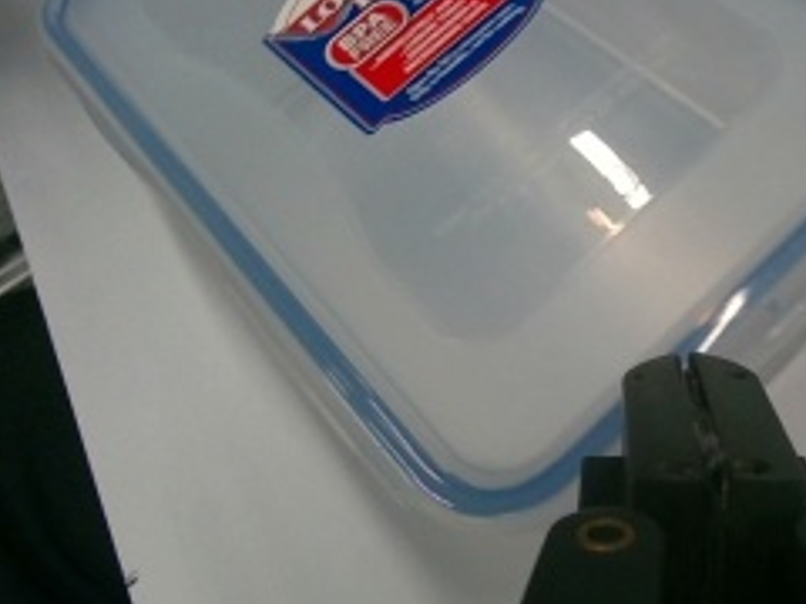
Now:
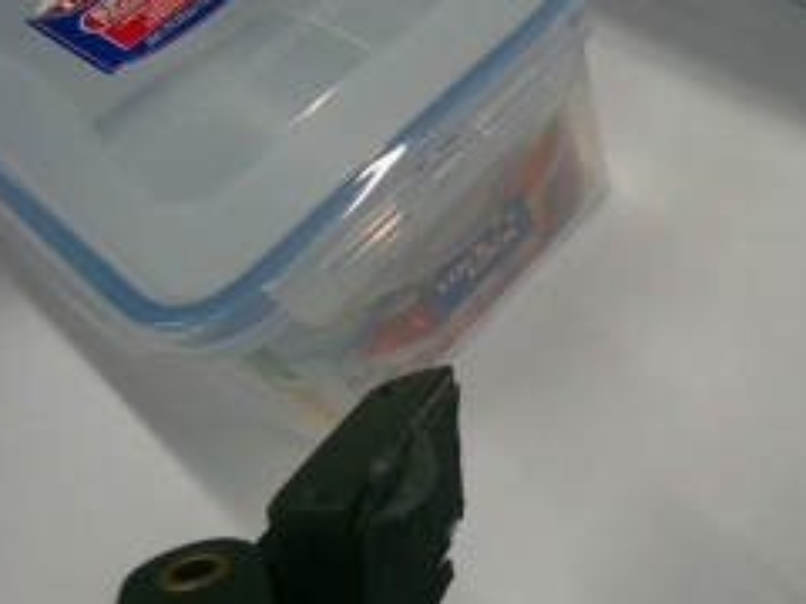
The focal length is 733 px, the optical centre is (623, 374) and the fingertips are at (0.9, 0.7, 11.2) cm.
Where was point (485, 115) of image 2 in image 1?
out of view
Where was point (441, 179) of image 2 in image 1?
[779, 335]
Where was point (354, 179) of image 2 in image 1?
[688, 330]
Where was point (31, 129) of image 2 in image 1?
[278, 191]
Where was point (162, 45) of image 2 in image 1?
[430, 100]
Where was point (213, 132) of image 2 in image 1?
[498, 240]
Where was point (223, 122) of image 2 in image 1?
[509, 228]
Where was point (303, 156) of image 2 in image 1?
[613, 289]
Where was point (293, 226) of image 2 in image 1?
[617, 387]
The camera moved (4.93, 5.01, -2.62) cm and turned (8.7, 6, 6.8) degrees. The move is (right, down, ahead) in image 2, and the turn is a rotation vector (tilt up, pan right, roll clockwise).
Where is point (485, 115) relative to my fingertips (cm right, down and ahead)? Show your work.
Match in image 1: out of view, so can't triangulate
Depth ≈ 15.0 cm
Right of the camera = (x - centre x) × depth / focal length = (485 - 623) × 15.0 / 733 = -2.8 cm
Down from the camera = (y - centre y) × depth / focal length = (115 - 374) × 15.0 / 733 = -5.3 cm
Offset = (right, down, depth) - fingertips = (-2.8, -5.3, 15.0) - (0.9, 0.7, 11.2) = (-3.7, -6.0, 3.8) cm
Between the fingers? no
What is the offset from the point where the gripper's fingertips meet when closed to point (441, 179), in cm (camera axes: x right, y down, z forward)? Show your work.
Match in image 1: (779, 335)
Lens distortion: small
Corrected for the turn = (779, 335) rotated by (-8.7, -6, -6.8) degrees = (701, 433)
Shift in x = 701 - 441 = 260 px
Pixels from centre = 701 - 623 = 78 px
Depth = (focal length × move right - pixels from centre × move ahead) / shift = (733 × 4.93 - 78 × (-2.62)) / 260 = (3613.69 - (-204.36)) / 260 = 3818.05 / 260 = 14.7 cm
Right of the camera = (x - centre x) × depth / focal length = (441 - 623) × 14.7 / 733 = -3.6 cm
Down from the camera = (y - centre y) × depth / focal length = (179 - 374) × 14.7 / 733 = -3.9 cm
Offset = (right, down, depth) - fingertips = (-3.6, -3.9, 14.7) - (0.9, 0.7, 11.2) = (-4.5, -4.6, 3.5) cm
Between the fingers? no
